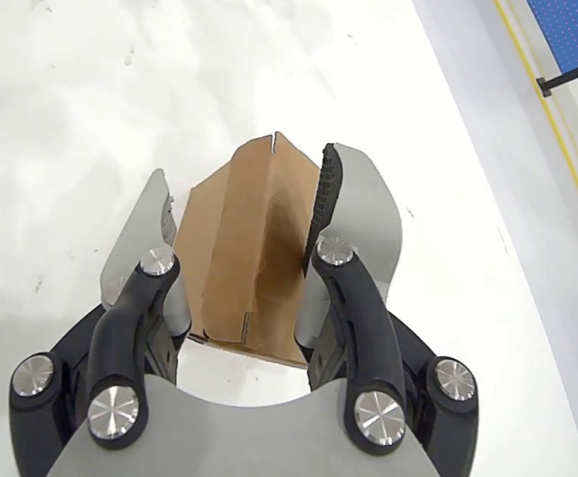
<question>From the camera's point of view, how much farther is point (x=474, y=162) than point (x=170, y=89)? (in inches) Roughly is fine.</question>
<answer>7</answer>
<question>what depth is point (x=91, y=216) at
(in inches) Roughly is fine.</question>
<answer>7</answer>
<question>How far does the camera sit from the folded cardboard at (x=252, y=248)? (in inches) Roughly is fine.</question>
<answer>5</answer>
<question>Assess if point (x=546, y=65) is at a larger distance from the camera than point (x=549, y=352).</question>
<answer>yes</answer>
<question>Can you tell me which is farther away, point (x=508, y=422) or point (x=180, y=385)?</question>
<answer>point (x=508, y=422)</answer>
